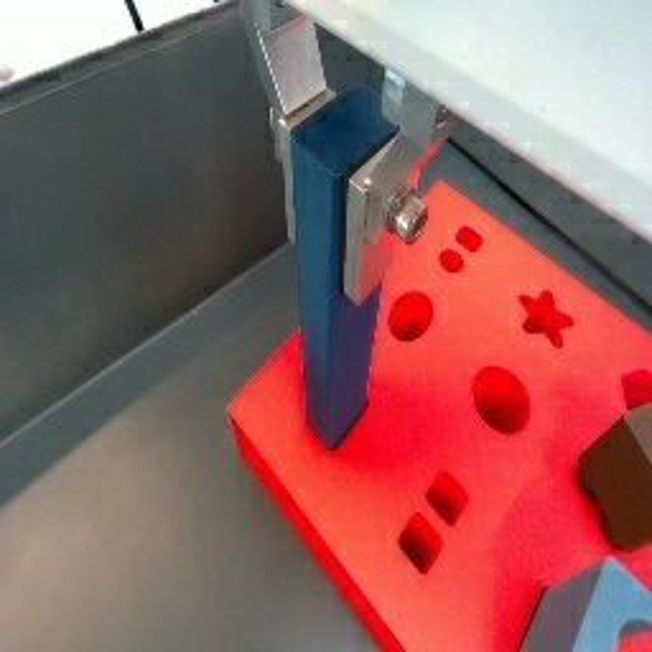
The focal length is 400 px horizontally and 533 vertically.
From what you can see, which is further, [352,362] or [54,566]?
[54,566]

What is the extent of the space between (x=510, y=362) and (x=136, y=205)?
0.26 metres

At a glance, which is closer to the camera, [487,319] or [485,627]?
[485,627]

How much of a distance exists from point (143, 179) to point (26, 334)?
10.8cm

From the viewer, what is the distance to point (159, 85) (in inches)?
9.77

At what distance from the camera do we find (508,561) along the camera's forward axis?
20.3 centimetres

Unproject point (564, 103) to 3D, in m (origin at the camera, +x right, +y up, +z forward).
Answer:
(0.040, 0.027, 0.063)

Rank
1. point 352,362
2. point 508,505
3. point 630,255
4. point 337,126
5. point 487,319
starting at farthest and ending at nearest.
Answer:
1. point 630,255
2. point 487,319
3. point 508,505
4. point 352,362
5. point 337,126

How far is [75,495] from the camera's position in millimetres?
261

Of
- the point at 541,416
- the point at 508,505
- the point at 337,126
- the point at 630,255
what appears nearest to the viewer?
the point at 337,126

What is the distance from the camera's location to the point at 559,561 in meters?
0.20

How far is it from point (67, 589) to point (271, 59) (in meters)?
0.26

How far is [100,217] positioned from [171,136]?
2.42 inches

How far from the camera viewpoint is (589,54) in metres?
0.06

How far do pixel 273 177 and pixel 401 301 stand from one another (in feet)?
0.43

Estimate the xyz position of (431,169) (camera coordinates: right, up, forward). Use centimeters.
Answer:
(12.0, 12.5, 42.1)

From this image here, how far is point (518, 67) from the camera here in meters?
0.07

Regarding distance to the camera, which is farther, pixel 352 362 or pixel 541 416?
pixel 541 416

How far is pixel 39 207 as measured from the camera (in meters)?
0.23

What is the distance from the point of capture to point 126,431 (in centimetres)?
28.2

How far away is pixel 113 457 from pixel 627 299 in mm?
430

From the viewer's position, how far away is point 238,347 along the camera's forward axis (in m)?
0.32

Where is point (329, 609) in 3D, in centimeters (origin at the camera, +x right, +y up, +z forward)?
(0.7, -12.7, 23.5)
